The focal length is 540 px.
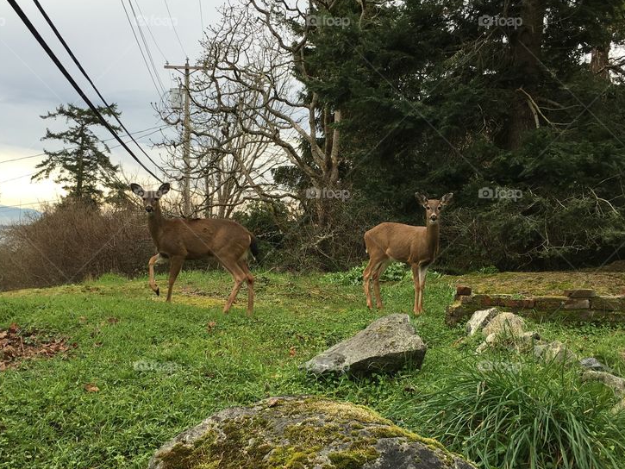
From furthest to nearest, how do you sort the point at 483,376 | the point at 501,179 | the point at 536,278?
1. the point at 501,179
2. the point at 536,278
3. the point at 483,376

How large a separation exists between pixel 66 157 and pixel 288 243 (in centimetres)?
1456

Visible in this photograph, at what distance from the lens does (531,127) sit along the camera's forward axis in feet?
48.8

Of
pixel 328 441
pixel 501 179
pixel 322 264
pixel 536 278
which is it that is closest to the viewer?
pixel 328 441

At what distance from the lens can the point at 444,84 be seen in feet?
46.2

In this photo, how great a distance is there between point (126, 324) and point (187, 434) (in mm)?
5407

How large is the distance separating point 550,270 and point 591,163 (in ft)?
9.93

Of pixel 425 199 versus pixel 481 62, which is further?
pixel 481 62

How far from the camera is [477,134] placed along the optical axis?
14819mm

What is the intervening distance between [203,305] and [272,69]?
12559 mm

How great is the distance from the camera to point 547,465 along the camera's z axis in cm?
315

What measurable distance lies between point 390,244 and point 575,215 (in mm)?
4322

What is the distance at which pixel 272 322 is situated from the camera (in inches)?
349

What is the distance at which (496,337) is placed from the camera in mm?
5576

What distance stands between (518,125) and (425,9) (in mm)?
4047

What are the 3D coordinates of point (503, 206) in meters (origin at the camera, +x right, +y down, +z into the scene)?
(4.44, -0.65, 12.65)

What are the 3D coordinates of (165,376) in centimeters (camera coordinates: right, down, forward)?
(-152, 147, 559)

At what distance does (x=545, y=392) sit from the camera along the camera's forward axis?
3.46m

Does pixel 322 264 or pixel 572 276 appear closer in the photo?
pixel 572 276

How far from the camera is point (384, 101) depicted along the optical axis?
1413 centimetres

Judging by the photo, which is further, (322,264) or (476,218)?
(322,264)

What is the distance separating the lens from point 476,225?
14.2 m

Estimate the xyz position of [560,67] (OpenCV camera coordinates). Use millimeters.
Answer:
(6920, -4645, 15227)
